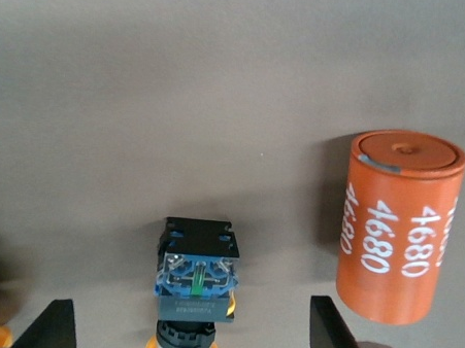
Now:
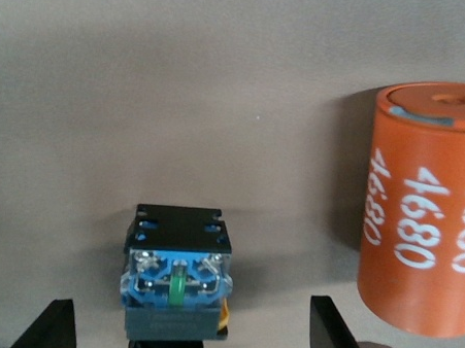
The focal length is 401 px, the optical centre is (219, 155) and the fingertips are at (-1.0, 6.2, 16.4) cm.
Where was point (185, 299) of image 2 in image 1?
[203, 290]
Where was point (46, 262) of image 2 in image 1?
[96, 258]
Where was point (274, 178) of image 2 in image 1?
[272, 198]
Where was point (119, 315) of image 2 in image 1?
[150, 300]
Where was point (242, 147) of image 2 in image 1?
[249, 175]
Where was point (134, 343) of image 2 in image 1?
[162, 322]
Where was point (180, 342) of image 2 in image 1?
[198, 323]
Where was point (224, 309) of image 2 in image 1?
[231, 299]
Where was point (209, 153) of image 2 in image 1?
[223, 179]
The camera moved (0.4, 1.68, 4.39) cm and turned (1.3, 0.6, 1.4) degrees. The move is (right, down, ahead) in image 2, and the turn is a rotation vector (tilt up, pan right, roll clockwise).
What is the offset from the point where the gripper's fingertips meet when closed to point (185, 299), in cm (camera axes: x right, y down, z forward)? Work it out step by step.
Same point in image 1: (203, 290)
Lens distortion: small
With the camera's turn undone = (203, 290) rotated by (-1.3, -0.6, -1.4) degrees = (202, 301)
Parallax in x = 202 − 185 = 17 px
Pixels from centre = 202 − 219 = -17 px
Depth = (focal length × move right − pixels from centre × move ahead) / parallax = (401 × 0.4 − (-17) × 4.39) / 17 = (160.4 − (-74.63)) / 17 = 235.03 / 17 = 13.8 cm
Right of the camera = (x − centre x) × depth / focal length = (185 − 219) × 13.8 / 401 = -1.2 cm
Down from the camera = (y − centre y) × depth / focal length = (299 − 155) × 13.8 / 401 = 5.0 cm
Offset = (right, down, depth) − fingertips = (-1.2, 5.0, 13.8) − (-1.0, 6.2, 16.4) = (-0.2, -1.2, -2.6) cm
Between the fingers? maybe
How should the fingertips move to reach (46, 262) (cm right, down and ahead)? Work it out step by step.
Same point in image 1: (96, 258)
Lens distortion: small
With the camera's turn undone = (96, 258) rotated by (-1.3, -0.6, -1.4) degrees = (93, 271)
Parallax in x = 93 − 46 = 47 px
Pixels from centre = 93 − 219 = -126 px
Depth = (focal length × move right − pixels from centre × move ahead) / parallax = (401 × 0.4 − (-126) × 4.39) / 47 = (160.4 − (-553.14)) / 47 = 713.54 / 47 = 15.2 cm
Right of the camera = (x − centre x) × depth / focal length = (46 − 219) × 15.2 / 401 = -6.6 cm
Down from the camera = (y − centre y) × depth / focal length = (262 − 155) × 15.2 / 401 = 4.1 cm
Offset = (right, down, depth) − fingertips = (-6.6, 4.1, 15.2) − (-1.0, 6.2, 16.4) = (-5.6, -2.1, -1.2) cm
Between the fingers? no
